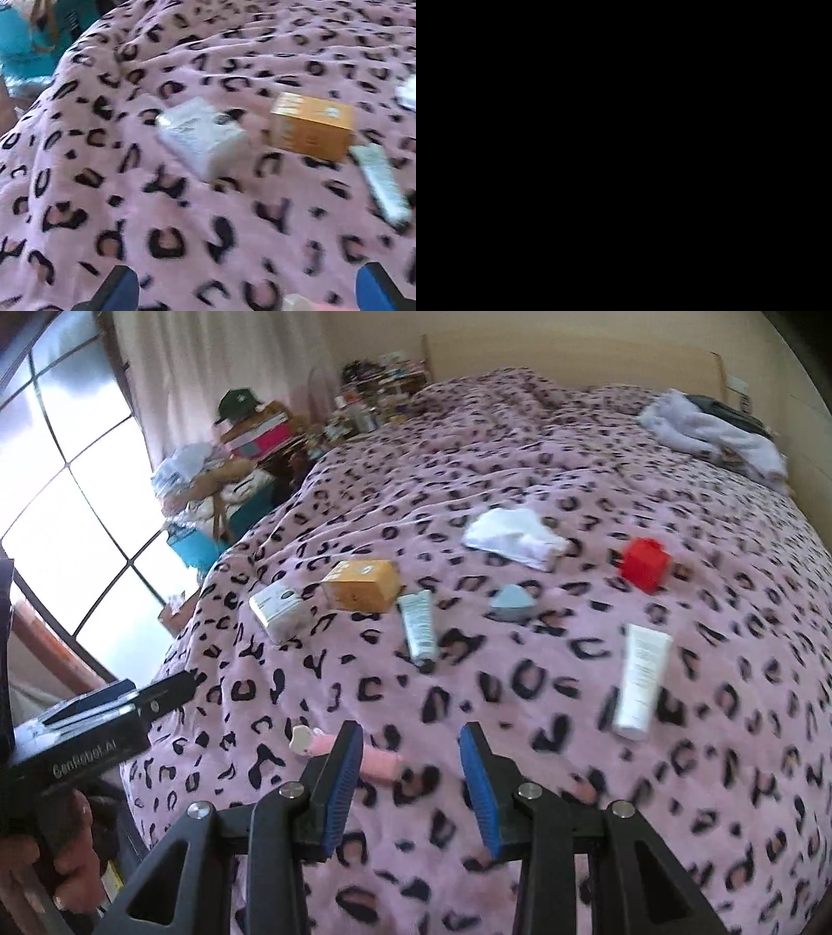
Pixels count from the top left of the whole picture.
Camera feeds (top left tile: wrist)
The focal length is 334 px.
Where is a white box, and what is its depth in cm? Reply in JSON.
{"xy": [203, 136], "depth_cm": 31.0}
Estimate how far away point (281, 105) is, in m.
0.337
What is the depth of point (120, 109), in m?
0.372
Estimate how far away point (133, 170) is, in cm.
32.7
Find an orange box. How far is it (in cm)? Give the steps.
Pixel: (312, 125)
Edge pixels: (271, 119), (353, 136)
Size in pixels = √((353 − 271)² + (136 − 119)²) = 84 px
Real size ≈ 8.4 cm
Distance = focal length × real size / size in pixels = 334 × 8.4 / 84 = 33.4 cm
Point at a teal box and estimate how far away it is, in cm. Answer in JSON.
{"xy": [25, 34], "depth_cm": 70.2}
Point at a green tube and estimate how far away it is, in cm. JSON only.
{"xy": [382, 185], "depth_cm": 31.9}
